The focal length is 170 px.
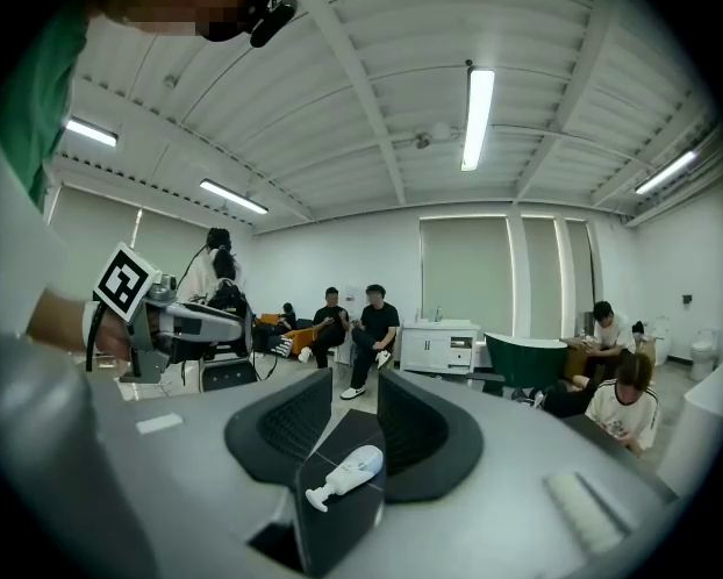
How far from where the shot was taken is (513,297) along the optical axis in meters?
2.267

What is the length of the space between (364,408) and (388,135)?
2.671m

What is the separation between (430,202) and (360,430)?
9.480 feet

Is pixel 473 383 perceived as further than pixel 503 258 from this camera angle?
No

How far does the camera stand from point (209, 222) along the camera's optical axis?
2882mm

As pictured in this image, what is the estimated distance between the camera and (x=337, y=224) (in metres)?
3.217

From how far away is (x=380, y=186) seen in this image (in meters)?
2.433

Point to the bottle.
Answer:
(349,471)

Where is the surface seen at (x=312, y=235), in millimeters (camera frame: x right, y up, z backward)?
(-996, 1094, -3396)

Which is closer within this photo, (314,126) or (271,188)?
(314,126)

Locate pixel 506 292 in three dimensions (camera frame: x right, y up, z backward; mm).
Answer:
(2226, -60, -2307)

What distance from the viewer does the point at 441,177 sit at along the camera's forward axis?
6.939ft

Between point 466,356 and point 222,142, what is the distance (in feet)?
12.675

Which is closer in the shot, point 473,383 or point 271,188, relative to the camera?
point 473,383

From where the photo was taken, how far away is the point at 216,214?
2.973m

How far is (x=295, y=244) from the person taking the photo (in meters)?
3.510

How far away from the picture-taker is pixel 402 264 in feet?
9.278

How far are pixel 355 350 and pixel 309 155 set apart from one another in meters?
2.720
